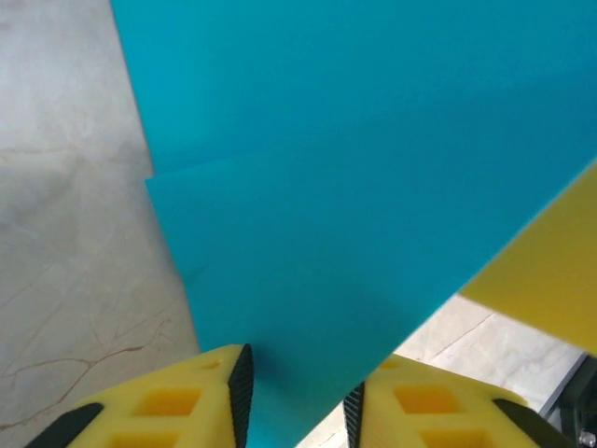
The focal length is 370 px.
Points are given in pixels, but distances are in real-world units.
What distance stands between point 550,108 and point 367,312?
43mm

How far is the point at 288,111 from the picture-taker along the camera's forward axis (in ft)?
0.233

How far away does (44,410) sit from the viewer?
0.080m

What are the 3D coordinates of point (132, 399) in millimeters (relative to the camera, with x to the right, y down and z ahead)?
(-28, 31, 64)

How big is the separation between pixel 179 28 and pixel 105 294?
0.063 m

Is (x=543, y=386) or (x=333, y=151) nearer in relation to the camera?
(x=333, y=151)

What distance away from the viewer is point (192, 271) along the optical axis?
0.094 meters

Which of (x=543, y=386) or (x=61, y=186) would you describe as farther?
(x=543, y=386)

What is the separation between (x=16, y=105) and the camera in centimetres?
7.6

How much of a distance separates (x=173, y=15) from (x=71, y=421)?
0.080 meters

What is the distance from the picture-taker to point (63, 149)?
0.081 m

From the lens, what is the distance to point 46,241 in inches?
3.13

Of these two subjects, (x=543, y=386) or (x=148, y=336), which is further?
(x=543, y=386)

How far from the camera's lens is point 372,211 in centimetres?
6.4

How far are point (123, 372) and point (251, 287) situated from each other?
39 mm

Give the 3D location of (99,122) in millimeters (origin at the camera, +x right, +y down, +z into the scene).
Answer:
(-46, -24, 86)

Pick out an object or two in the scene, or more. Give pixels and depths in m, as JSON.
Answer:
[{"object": "paper", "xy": [355, 187], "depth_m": 0.065}]

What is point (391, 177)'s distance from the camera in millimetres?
61
